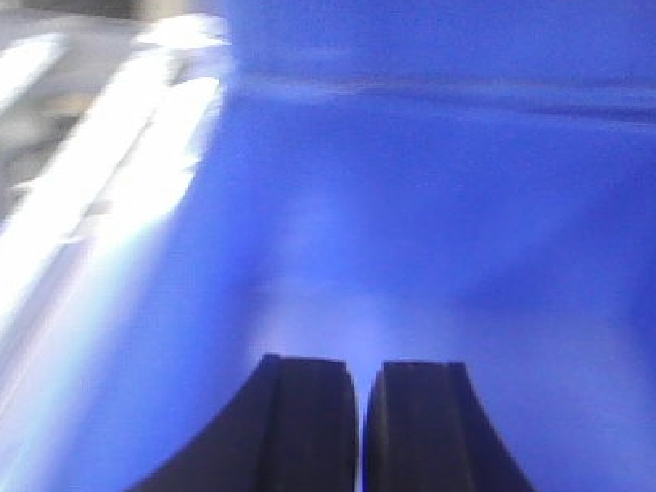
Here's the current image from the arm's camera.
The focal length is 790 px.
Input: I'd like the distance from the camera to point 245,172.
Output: Approximately 56.6 centimetres.
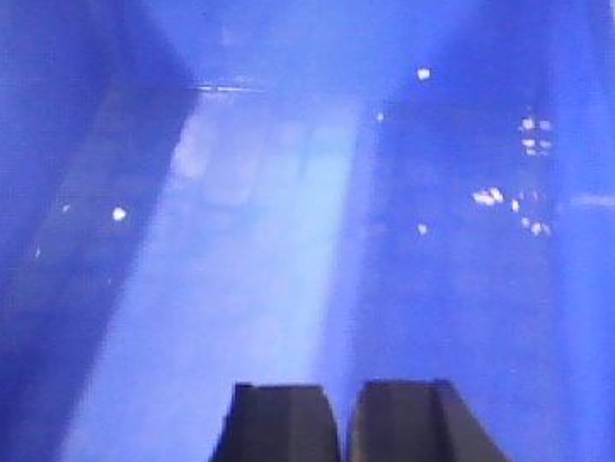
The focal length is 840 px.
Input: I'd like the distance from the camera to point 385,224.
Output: Approximately 52.2 centimetres.
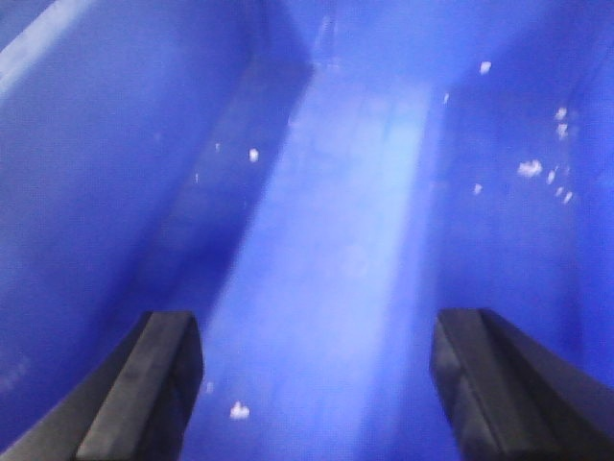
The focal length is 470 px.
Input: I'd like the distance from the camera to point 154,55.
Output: Approximately 32.5 centimetres.
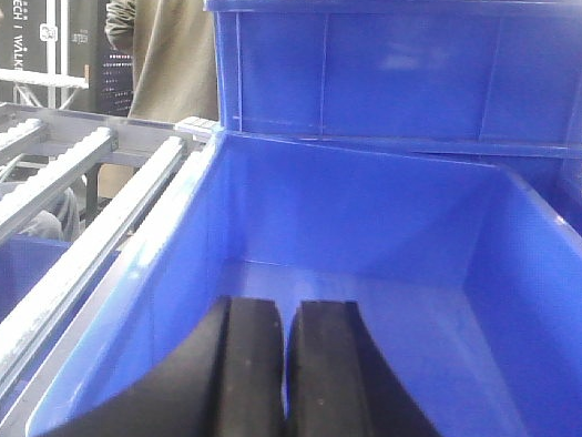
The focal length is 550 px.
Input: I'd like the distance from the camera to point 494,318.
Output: Approximately 59.3 centimetres.
